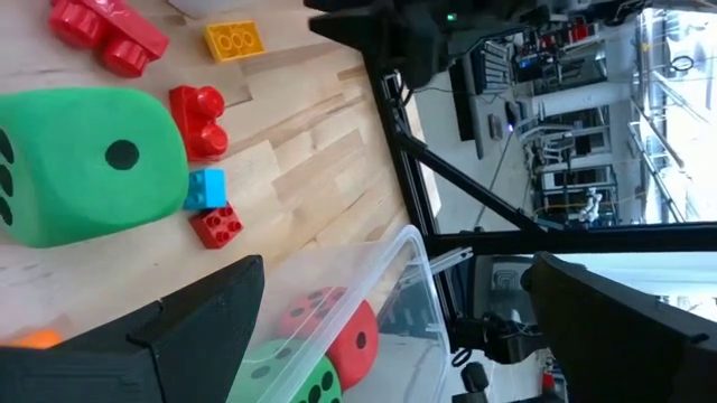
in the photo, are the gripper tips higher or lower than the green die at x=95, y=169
Lower

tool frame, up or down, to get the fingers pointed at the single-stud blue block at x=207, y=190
Down

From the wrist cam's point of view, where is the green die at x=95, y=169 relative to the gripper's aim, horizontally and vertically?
0.147 metres left; 0.009 metres up

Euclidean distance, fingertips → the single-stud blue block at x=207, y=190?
Approximately 0.230 metres

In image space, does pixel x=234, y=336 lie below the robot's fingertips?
Yes

